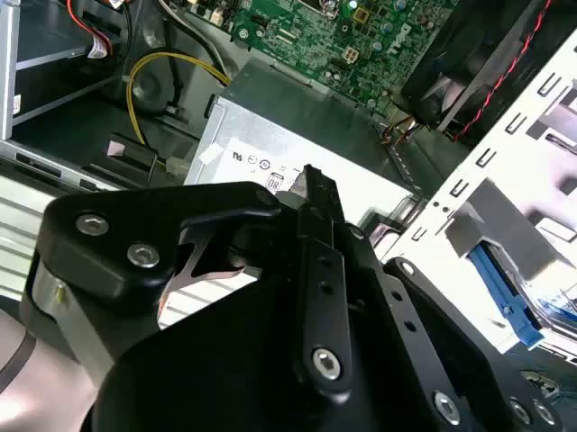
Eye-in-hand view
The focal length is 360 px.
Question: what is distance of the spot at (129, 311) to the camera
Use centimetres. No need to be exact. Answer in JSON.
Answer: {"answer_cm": 7}

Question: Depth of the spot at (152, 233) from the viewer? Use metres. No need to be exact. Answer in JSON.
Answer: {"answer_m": 0.08}

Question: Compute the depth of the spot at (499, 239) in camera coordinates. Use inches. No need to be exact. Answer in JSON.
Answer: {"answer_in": 13}

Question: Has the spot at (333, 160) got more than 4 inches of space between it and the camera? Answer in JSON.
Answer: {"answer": true}

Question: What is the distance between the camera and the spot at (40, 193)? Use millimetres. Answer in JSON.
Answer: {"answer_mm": 220}

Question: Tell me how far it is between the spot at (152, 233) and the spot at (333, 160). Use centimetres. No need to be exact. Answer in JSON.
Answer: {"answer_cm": 15}

